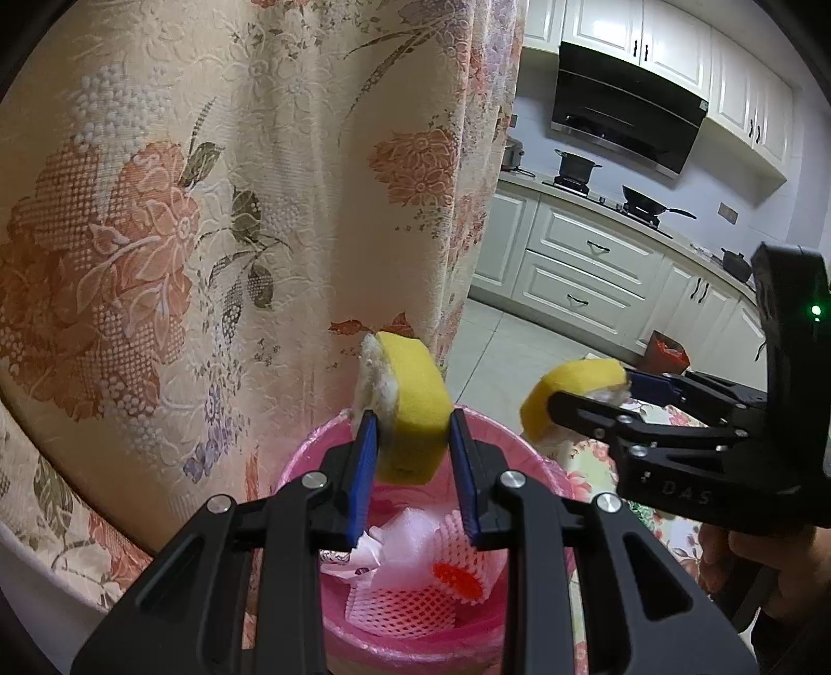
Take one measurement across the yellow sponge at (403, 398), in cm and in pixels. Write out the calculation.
True size ≈ 6.7 cm
Edges: (392, 483), (412, 338)
Size in pixels = √((412 − 392)² + (483 − 338)²) = 146 px
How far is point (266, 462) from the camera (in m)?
0.22
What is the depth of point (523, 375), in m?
1.44
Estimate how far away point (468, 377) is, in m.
1.38
